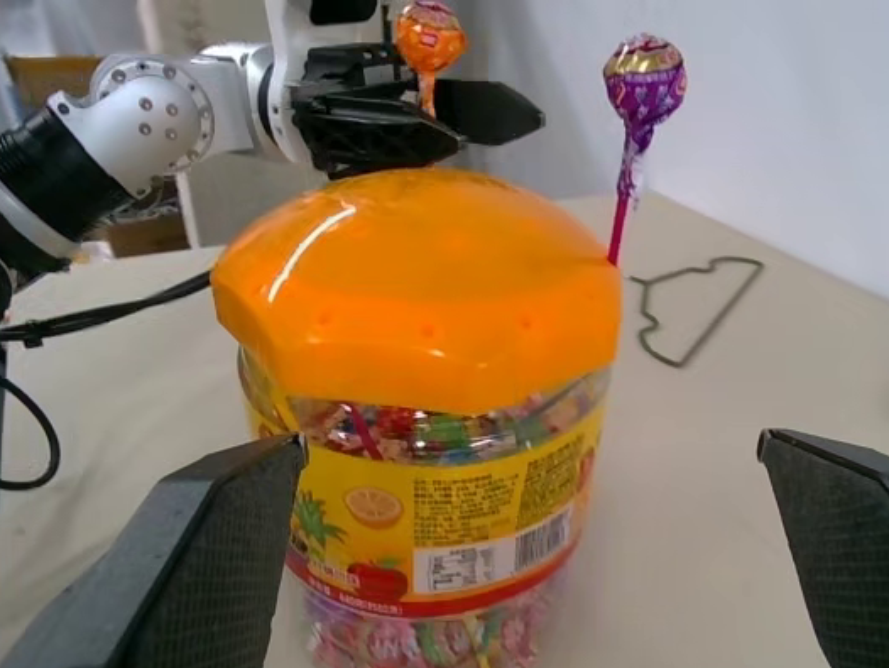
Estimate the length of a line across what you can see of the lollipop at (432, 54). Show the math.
Real size ≈ 2.5 cm
Edge pixels: (410, 64), (465, 41)
Apparent size = √((465 − 410)² + (64 − 41)²) = 60 px
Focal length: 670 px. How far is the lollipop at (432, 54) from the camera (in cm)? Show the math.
Depth = focal length × real size / apparent size = 670 × 2.5 / 60 = 27.9 cm
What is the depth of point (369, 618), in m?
0.262
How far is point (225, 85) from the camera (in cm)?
34.1
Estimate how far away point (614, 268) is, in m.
0.240
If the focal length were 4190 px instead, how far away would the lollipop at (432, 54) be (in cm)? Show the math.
Depth = focal length × real size / apparent size = 4190 × 2.5 / 60 = 174.6 cm
